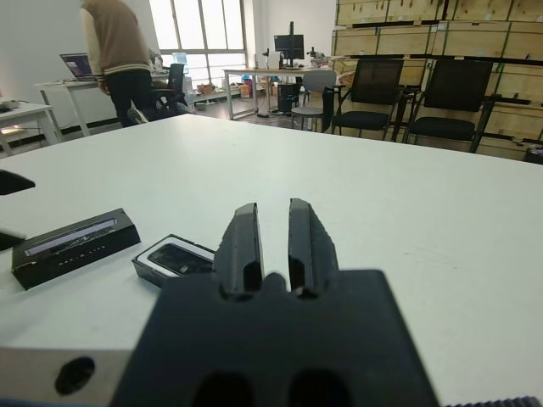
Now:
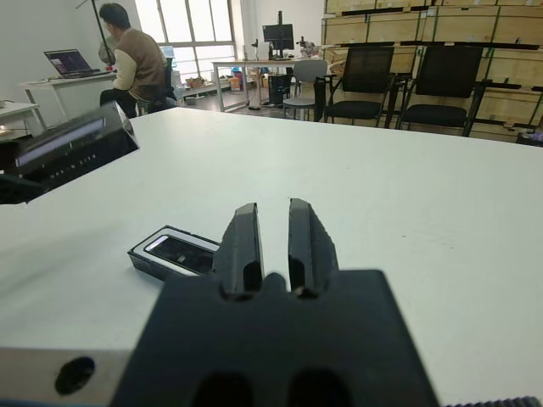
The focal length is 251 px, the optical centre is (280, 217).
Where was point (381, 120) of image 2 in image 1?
[388, 131]
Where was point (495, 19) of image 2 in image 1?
[505, 35]
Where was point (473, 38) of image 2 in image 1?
[483, 53]
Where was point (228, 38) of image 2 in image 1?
[240, 47]
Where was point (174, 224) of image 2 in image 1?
[178, 233]
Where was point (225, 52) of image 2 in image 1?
[236, 60]
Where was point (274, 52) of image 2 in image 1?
[284, 61]
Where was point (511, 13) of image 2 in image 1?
[521, 30]
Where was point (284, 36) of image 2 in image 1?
[295, 46]
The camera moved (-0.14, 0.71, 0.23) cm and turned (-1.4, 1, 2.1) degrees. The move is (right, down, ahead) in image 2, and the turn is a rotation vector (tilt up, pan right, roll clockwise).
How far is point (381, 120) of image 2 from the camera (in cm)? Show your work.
Match in image 1: (388, 131)
Lens distortion: small
With the camera's turn undone = (388, 131) rotated by (1.4, -1, -2.1) degrees = (380, 121)
Disparity in x = 380 - 381 = -1 px, too small to triangulate
Depth by eye ~ 242.6 cm
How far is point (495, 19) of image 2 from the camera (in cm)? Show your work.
Match in image 1: (505, 35)
Lens distortion: too large to triangulate
Depth by eye ~ 188.5 cm
